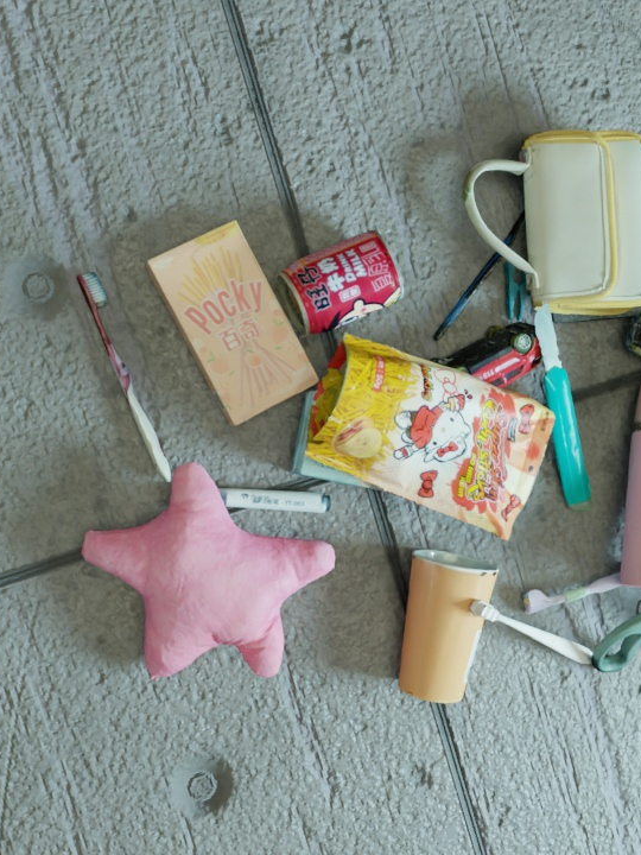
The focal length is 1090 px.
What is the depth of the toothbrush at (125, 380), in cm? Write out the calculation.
Opposite edges: (85, 273), (170, 481)
Actual size across the view ≈ 18.9 cm
Size in the image = √((170 − 85)² + (481 − 273)²) = 225 px
Distance = focal length × actual size / size in the image = 1090 × 18.9 / 225 = 91.6 cm
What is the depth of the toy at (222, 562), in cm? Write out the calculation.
Opposite edges: (85, 533), (283, 655)
Actual size across the view ≈ 19.3 cm
Size in the image = √((283 − 85)² + (655 − 533)²) = 233 px
Distance = focal length × actual size / size in the image = 1090 × 19.3 / 233 = 90.3 cm
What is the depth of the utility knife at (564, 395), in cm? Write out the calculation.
Opposite edges: (540, 306), (578, 506)
Actual size across the view ≈ 18.8 cm
Size in the image = √((578 − 540)² + (506 − 306)²) = 204 px
Distance = focal length × actual size / size in the image = 1090 × 18.8 / 204 = 100.5 cm
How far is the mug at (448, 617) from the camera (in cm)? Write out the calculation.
Opposite edges: (456, 554), (417, 698)
Actual size across the view ≈ 13.2 cm
Size in the image = √((456 − 417)² + (698 − 554)²) = 149 px
Distance = focal length × actual size / size in the image = 1090 × 13.2 / 149 = 96.6 cm
